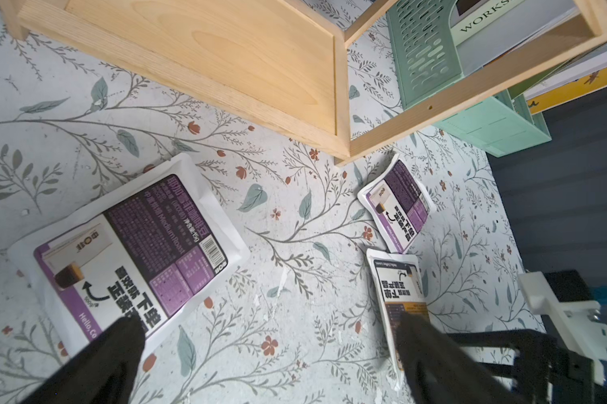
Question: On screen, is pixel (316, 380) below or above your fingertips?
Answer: below

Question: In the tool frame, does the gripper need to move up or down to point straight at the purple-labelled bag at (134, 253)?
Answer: down

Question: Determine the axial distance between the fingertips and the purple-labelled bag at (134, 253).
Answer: 7.5 centimeters

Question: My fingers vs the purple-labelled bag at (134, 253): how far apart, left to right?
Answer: left: 8.6 centimeters

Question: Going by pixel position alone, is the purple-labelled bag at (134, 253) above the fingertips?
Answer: yes

